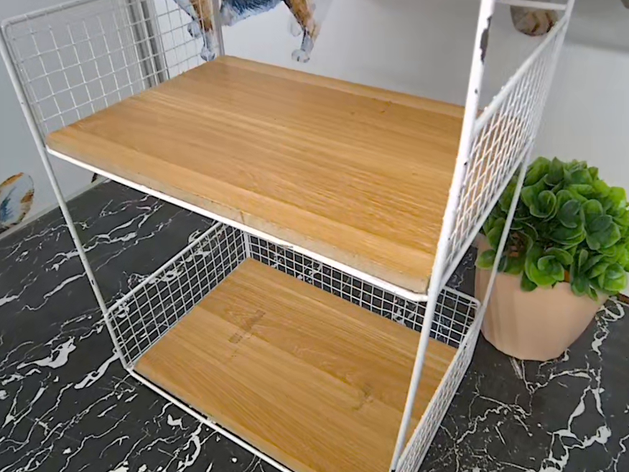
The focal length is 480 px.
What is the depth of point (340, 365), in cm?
49.5
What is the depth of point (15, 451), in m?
0.44
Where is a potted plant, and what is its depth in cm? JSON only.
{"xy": [576, 239], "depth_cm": 39.3}
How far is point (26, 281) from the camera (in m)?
0.60
